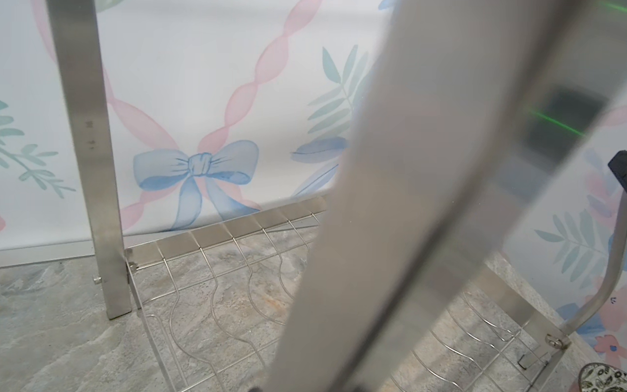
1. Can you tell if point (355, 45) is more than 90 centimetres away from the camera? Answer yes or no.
No.
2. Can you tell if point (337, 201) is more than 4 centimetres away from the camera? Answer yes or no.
Yes.
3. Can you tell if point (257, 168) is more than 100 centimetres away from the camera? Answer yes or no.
No.
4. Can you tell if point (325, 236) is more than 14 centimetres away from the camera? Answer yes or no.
No.
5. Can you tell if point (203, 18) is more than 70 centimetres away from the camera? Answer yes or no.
No.
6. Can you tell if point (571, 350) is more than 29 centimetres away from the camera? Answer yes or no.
Yes.
